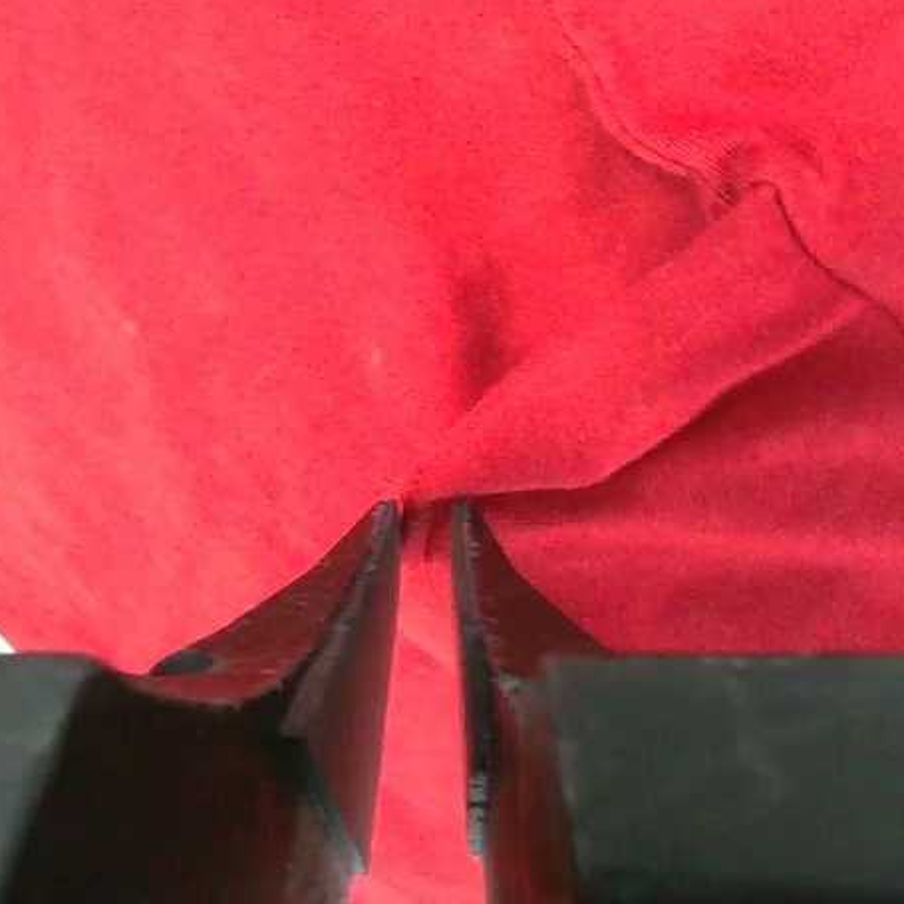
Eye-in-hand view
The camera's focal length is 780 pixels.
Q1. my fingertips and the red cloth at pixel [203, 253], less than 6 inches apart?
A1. yes

